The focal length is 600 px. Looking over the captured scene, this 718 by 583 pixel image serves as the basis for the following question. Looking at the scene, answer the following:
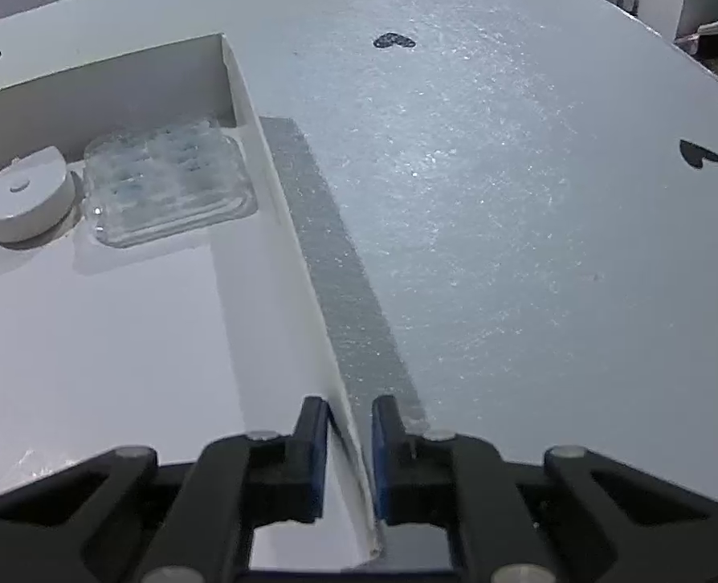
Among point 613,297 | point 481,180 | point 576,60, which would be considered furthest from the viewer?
point 576,60

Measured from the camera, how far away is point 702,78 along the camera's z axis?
346 millimetres

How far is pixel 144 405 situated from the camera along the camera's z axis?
194 mm

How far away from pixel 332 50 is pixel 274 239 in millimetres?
183

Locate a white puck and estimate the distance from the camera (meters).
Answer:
(26, 203), 0.246 meters

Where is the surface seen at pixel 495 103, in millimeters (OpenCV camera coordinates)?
(77, -105, 318)

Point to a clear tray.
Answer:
(168, 178)

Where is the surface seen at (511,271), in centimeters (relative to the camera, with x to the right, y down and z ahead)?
(6.0, -0.8, 23.2)

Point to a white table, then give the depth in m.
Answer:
(501, 155), 0.284 m

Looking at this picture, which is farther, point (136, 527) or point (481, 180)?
point (481, 180)

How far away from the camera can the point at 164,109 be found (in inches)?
11.77

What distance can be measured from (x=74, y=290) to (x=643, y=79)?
1.153ft

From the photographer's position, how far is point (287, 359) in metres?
0.206

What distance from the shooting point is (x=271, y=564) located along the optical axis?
15.7 cm

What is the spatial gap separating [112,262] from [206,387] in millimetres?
81

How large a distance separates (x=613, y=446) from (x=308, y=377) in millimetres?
105

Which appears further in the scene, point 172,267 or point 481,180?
point 481,180

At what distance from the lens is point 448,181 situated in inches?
10.68

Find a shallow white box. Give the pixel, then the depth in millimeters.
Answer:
(36, 347), 211 millimeters

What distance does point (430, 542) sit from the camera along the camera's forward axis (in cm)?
15.2

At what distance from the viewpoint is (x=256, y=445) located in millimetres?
92
